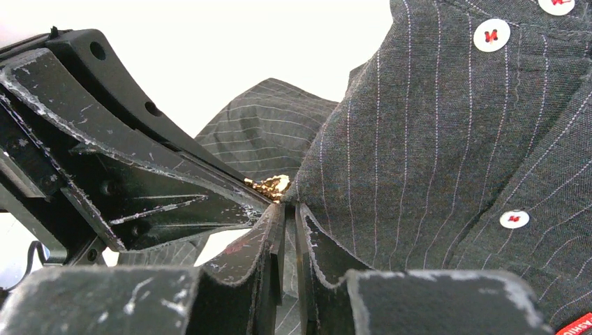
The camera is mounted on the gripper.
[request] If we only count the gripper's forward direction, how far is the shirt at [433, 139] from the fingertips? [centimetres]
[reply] 1.9
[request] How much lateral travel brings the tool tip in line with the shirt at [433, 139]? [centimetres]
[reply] right by 6.8
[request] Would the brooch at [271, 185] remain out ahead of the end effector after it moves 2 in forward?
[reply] no
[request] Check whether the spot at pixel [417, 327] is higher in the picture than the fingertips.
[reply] no
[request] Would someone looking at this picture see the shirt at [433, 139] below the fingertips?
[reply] no
